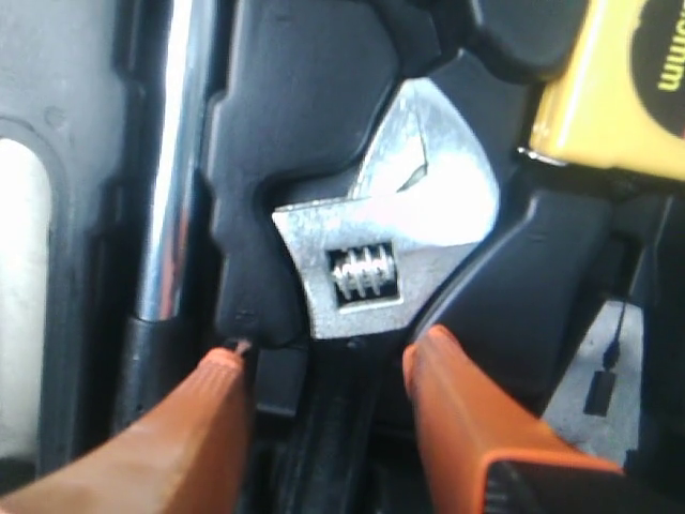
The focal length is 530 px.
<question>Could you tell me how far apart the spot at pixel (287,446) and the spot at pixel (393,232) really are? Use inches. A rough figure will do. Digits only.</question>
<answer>2</answer>
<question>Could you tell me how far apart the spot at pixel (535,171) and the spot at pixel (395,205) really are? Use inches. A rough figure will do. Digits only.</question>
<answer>1</answer>
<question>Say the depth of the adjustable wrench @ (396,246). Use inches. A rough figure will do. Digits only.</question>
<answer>4</answer>
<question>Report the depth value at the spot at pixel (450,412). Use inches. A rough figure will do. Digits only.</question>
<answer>4</answer>
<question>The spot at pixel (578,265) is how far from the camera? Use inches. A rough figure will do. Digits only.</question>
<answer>4</answer>
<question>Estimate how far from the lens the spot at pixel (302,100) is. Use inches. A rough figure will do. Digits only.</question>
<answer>4</answer>
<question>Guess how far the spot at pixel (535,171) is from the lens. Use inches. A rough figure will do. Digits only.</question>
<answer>4</answer>
